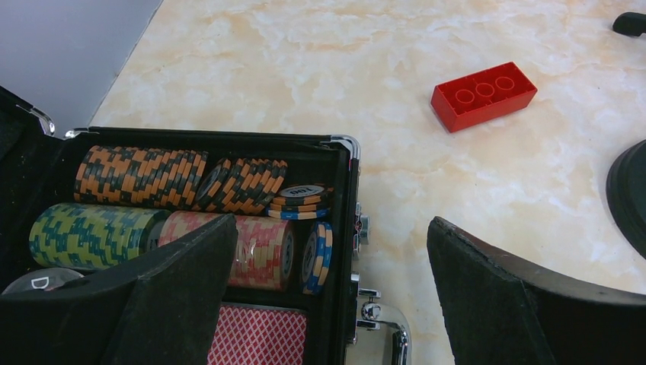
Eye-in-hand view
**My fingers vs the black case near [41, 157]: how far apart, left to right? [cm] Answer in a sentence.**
The lateral move that lines the hand up with the black case near [41, 157] is 18.8 cm left.

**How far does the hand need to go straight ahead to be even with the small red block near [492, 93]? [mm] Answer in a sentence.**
Ignoring sideways offset, the small red block near [492, 93] is ahead of the fingertips along the gripper's pointing direction by 120 mm.

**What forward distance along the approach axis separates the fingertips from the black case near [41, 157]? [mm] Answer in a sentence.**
Moving straight along its axis, the tool tip reaches the level of the black case near [41, 157] after 68 mm.

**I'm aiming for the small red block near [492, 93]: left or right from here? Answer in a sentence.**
Measured against the claw, the small red block near [492, 93] lies right.

